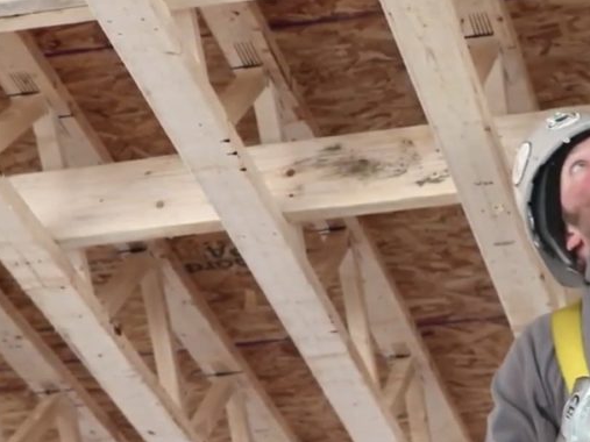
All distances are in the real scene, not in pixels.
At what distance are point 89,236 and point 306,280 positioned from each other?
0.54m

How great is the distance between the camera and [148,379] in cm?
426

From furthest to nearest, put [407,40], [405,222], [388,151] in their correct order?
[405,222], [388,151], [407,40]

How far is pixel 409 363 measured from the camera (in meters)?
4.71

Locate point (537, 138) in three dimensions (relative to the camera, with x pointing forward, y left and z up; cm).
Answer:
(296, -48, 16)

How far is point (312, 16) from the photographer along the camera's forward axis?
3859 mm

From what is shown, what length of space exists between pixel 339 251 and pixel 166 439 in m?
0.77

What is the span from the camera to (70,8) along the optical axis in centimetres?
306

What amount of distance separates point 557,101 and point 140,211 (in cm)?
114

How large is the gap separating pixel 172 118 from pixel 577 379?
109 cm

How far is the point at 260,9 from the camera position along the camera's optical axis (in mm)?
3837

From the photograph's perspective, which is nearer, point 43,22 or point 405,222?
point 43,22

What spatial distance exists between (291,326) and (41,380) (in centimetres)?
137

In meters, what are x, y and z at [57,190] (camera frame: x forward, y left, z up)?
(3.75, 0.58, 0.08)

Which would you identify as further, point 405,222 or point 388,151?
point 405,222

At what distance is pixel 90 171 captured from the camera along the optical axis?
3.76m

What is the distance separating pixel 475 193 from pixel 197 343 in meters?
1.73

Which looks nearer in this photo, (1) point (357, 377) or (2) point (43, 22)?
(2) point (43, 22)

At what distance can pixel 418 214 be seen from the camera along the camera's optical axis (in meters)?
4.37

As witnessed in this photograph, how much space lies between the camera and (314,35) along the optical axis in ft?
12.8

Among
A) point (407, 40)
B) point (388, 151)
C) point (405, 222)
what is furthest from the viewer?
point (405, 222)

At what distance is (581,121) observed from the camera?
297 centimetres

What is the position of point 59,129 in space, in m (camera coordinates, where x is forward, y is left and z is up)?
(4.18, 0.64, 0.25)
